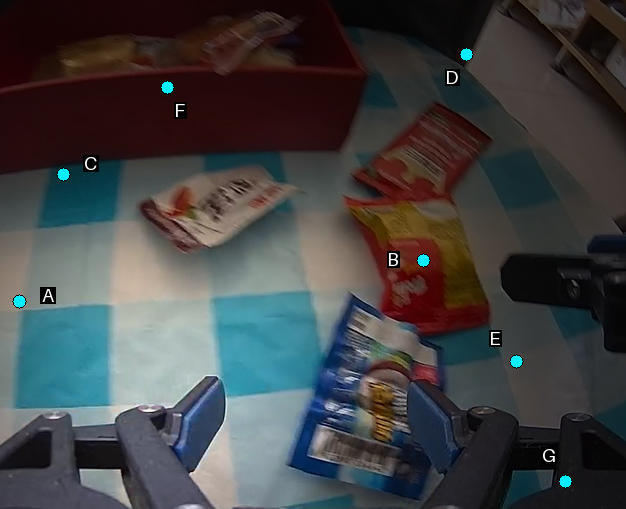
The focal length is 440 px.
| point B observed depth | 23.8 cm |
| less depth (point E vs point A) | point A |
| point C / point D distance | 49.6 cm |
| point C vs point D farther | point D |
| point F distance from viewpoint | 23.5 cm |
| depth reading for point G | 5.8 cm |
